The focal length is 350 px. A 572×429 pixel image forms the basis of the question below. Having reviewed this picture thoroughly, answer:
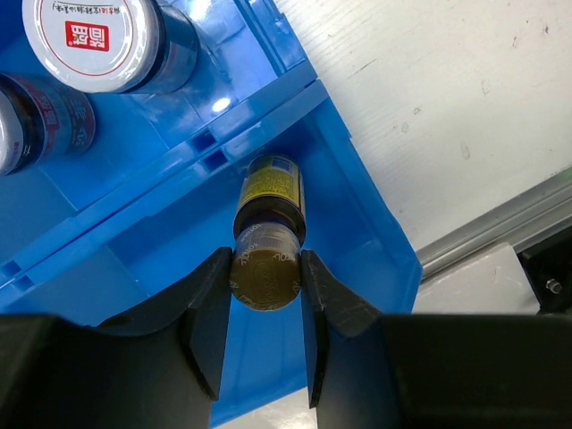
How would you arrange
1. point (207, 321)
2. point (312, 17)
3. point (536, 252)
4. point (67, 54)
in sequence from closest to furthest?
point (207, 321), point (67, 54), point (312, 17), point (536, 252)

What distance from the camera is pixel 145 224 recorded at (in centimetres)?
30.2

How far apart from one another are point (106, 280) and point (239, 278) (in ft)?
0.670

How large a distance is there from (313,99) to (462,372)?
7.34 inches

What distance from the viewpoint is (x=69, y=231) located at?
0.187m

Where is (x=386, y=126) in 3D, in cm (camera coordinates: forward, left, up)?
(27.1, -8.3, 7.1)

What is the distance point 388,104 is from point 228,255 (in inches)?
7.64

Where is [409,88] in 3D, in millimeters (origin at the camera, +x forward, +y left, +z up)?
(261, -98, 97)

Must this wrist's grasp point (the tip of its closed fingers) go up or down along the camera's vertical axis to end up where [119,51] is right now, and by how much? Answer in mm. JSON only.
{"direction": "up", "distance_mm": 97}

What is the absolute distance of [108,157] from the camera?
0.929 feet

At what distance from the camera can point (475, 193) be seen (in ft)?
0.940

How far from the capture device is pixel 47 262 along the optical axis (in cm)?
19.4

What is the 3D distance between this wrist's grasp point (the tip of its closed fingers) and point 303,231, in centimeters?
3.3

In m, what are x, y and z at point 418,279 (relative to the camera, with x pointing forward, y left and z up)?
(0.241, -0.096, -0.042)

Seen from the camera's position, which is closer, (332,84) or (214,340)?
(214,340)

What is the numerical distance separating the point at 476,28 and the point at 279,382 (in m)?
0.278

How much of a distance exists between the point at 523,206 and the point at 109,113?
345mm

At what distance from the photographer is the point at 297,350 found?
237mm

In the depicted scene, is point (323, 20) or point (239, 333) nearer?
point (323, 20)

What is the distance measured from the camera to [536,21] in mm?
243

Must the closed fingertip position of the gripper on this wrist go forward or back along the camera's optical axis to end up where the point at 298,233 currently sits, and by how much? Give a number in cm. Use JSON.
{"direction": "forward", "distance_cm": 2.3}

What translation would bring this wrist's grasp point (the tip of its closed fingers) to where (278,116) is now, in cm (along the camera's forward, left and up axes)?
(2.3, -0.5, 6.6)

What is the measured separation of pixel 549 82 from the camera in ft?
0.841

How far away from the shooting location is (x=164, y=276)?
319 millimetres

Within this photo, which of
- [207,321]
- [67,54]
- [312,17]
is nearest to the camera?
[207,321]

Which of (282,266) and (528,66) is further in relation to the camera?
(528,66)

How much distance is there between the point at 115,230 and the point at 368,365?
0.579 ft
